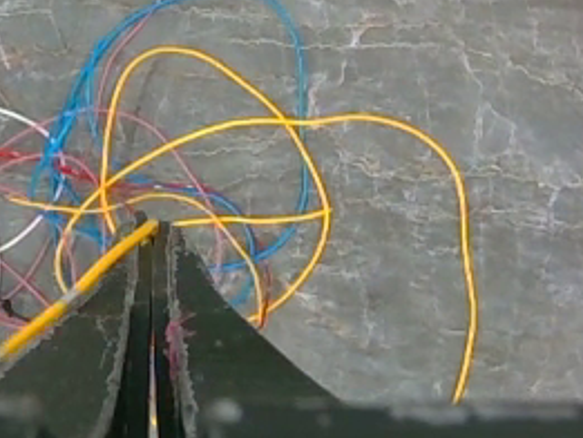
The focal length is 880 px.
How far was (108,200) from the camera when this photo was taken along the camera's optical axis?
0.38 meters

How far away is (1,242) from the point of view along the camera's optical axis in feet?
1.22

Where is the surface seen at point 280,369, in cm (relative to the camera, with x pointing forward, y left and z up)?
(8.8, 0.1, -1.5)

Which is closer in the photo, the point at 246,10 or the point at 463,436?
the point at 463,436

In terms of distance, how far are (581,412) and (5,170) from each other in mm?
367

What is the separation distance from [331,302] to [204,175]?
0.260 ft

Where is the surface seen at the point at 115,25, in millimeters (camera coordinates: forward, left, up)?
(393, 82, 90)

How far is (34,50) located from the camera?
38.5cm

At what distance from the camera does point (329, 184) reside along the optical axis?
0.40 meters

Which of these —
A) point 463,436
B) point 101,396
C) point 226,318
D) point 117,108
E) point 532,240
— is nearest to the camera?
point 463,436

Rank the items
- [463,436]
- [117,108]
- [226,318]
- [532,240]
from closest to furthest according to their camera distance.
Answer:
[463,436]
[226,318]
[117,108]
[532,240]

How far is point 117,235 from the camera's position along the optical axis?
0.39 m

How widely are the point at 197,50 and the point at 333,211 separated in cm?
9.6

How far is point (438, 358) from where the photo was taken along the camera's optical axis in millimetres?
403

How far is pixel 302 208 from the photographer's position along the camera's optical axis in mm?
398

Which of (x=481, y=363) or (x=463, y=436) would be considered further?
(x=481, y=363)

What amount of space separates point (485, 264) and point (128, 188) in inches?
6.45

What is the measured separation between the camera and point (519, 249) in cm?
41.5

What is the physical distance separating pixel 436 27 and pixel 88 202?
0.603 feet

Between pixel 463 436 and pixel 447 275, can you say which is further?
pixel 447 275

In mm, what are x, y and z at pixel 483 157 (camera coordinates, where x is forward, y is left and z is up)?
(417, -87, 29)

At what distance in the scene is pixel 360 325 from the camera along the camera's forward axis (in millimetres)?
398
